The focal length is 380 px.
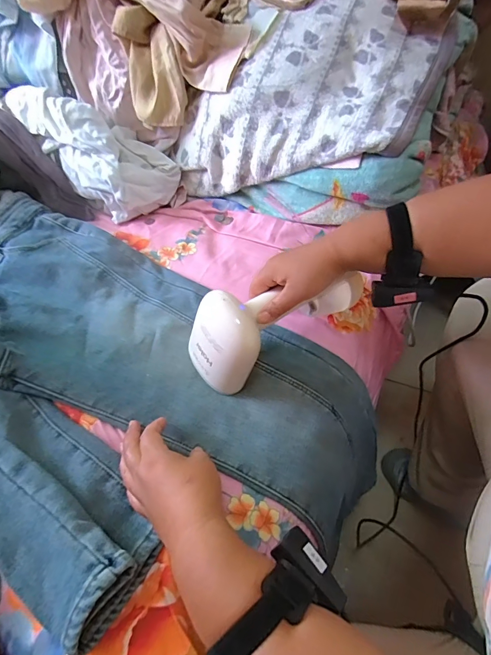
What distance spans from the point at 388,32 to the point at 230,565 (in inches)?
31.41

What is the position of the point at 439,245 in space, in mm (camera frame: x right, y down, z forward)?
(199, -84, 374)

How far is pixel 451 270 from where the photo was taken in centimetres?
39.7

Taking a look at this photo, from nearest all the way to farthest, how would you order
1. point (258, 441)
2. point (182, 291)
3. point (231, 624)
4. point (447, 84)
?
point (231, 624) → point (258, 441) → point (182, 291) → point (447, 84)

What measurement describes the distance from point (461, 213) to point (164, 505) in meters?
0.390

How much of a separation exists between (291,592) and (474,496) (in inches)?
22.95

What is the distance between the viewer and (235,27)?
65.6cm

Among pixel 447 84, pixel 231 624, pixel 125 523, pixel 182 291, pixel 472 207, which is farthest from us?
pixel 447 84

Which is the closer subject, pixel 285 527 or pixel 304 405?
pixel 285 527

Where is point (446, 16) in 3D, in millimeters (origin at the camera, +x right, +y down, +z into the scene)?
(349, -540, 625)

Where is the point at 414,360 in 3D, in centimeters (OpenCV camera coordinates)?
(47.3, 9.3, 103.0)

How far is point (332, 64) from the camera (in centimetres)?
60.5

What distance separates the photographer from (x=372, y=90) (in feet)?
1.940

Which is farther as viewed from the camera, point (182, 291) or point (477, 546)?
point (182, 291)

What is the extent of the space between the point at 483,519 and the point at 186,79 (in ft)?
2.550

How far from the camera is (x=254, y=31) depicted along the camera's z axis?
2.104ft

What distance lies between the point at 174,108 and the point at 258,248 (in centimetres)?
30.4

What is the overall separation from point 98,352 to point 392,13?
743mm

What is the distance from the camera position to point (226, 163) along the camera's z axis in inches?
26.35

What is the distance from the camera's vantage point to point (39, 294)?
59.7cm

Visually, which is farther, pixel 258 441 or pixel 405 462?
pixel 405 462

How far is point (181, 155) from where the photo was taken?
28.52 inches

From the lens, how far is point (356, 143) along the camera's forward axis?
1.812 feet
